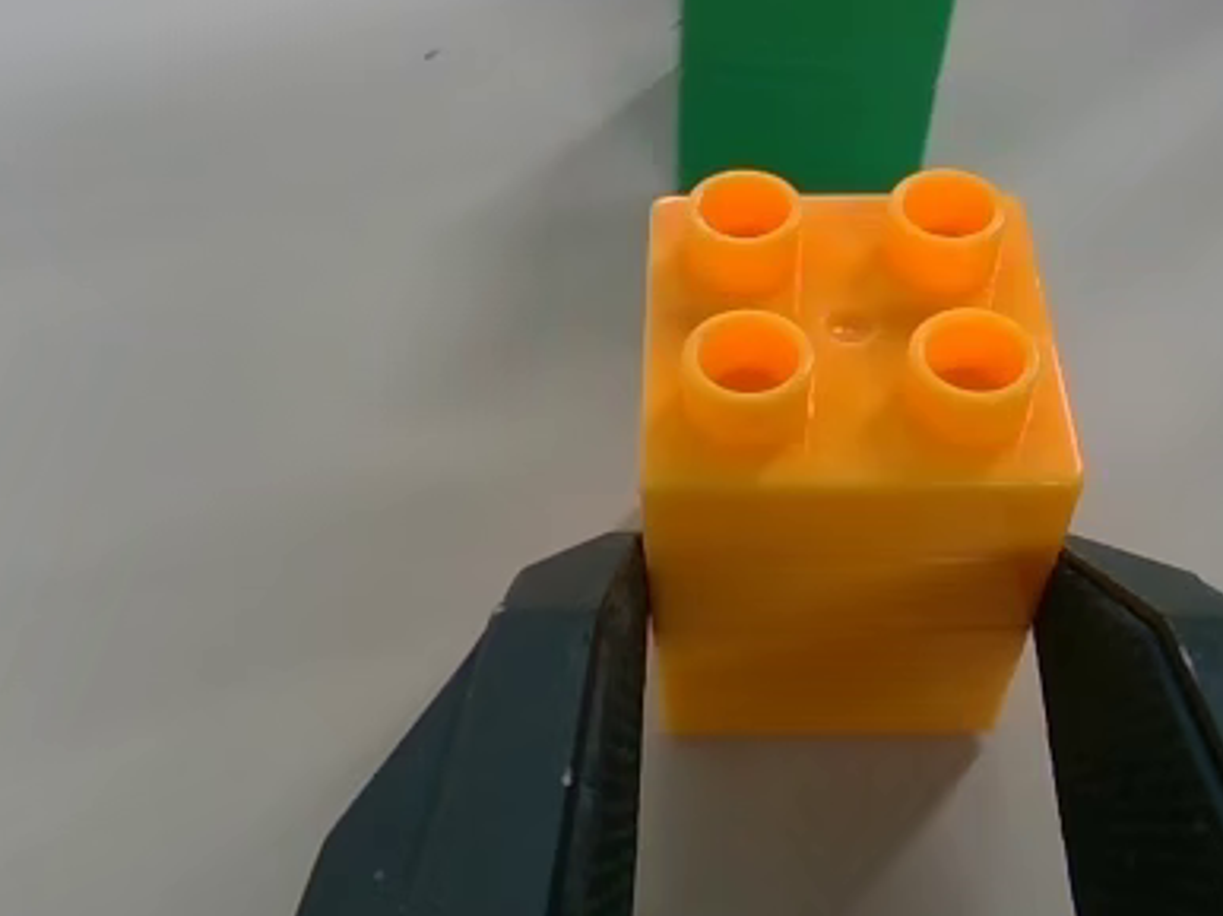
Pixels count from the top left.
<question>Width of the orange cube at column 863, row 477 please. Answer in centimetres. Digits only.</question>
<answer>3.1</answer>
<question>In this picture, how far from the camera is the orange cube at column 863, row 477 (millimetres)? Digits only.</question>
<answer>89</answer>
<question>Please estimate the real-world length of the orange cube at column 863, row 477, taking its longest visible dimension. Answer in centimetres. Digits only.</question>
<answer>4.5</answer>
